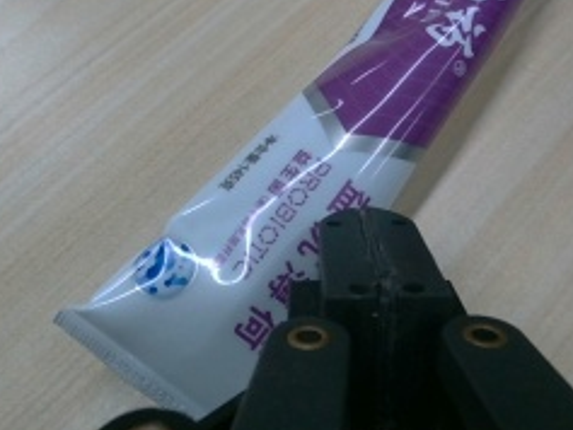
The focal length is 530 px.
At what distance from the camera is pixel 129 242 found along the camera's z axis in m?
0.128

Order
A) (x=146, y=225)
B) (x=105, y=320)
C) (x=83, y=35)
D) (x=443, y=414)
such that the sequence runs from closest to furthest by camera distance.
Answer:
(x=443, y=414)
(x=105, y=320)
(x=146, y=225)
(x=83, y=35)

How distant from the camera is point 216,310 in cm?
9.6

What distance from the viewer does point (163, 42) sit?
155 mm

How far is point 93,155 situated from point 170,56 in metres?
0.037

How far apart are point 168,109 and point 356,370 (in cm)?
9.5

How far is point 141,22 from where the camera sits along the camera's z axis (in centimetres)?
15.9

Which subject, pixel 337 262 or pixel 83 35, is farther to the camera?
pixel 83 35

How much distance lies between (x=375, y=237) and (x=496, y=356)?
0.029 metres

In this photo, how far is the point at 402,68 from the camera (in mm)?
117

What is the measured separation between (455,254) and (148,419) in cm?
7.8

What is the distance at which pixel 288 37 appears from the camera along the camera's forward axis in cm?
15.0

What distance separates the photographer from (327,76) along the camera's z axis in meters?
0.125

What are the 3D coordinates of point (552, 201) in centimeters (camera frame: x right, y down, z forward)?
(6.3, -0.3, 11.9)

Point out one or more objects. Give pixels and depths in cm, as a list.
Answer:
- purple-and-white toothpaste tube (342, 155): 10.2 cm

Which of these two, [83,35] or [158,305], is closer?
[158,305]

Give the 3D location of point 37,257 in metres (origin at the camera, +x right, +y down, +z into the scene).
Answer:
(-0.060, 0.010, 0.129)

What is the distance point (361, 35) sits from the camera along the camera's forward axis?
13.2 cm
